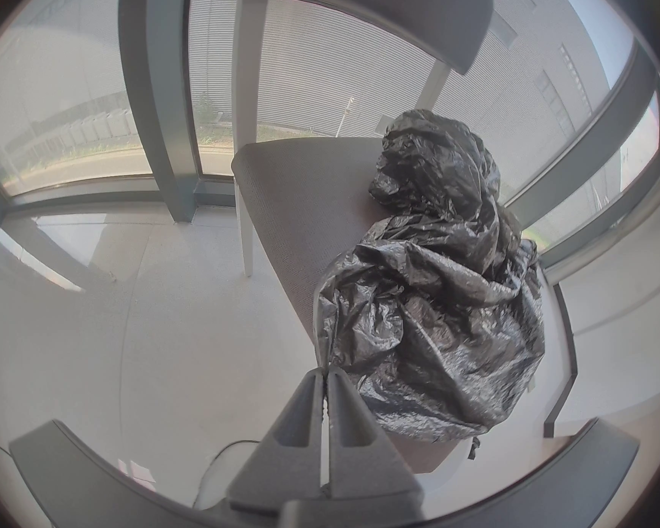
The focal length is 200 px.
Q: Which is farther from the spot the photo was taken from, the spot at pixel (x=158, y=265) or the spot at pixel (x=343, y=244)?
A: the spot at pixel (x=158, y=265)
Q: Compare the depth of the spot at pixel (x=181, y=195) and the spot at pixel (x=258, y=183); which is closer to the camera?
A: the spot at pixel (x=258, y=183)
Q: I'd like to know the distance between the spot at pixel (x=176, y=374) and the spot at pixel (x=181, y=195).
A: about 0.498 meters
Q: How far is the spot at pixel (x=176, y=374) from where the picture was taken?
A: about 0.373 meters
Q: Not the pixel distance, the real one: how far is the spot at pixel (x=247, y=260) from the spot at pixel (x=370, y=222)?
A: about 0.405 meters
